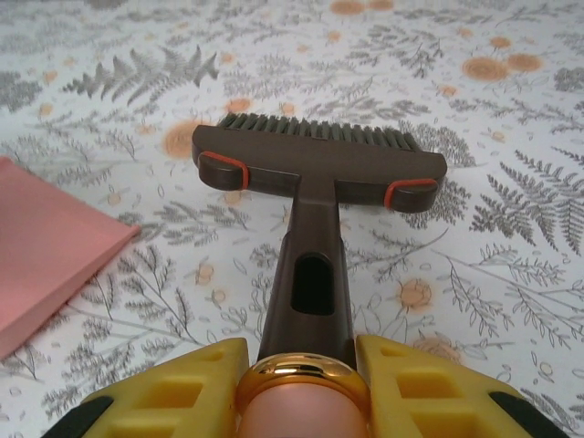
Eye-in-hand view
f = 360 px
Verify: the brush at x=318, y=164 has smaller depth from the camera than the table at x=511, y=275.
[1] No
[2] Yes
[2]

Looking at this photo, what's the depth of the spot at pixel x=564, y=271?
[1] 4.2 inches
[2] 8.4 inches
[2]

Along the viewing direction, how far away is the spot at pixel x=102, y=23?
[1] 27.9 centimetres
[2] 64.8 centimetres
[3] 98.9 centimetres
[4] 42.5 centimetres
[4]

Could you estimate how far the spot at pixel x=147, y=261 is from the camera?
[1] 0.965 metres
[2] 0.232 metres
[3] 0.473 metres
[2]

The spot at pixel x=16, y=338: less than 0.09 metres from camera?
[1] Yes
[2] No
[2]

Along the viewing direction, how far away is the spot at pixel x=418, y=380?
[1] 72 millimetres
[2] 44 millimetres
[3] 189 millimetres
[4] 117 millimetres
[1]

